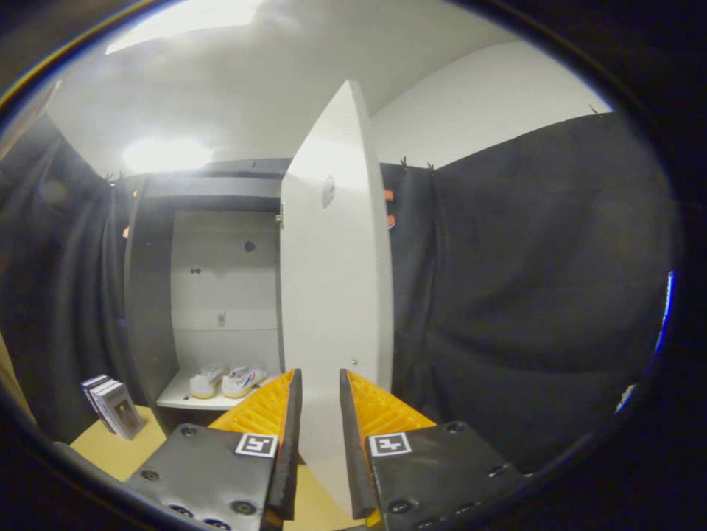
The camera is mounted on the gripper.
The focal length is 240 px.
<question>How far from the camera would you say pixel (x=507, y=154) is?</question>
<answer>76.3 cm</answer>
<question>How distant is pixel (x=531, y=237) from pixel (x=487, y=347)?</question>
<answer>50.5 cm</answer>
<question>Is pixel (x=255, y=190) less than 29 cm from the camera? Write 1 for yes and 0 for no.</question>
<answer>0</answer>
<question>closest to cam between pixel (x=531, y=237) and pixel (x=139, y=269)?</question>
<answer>pixel (x=139, y=269)</answer>
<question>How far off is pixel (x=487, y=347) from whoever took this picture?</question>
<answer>79.4 cm</answer>
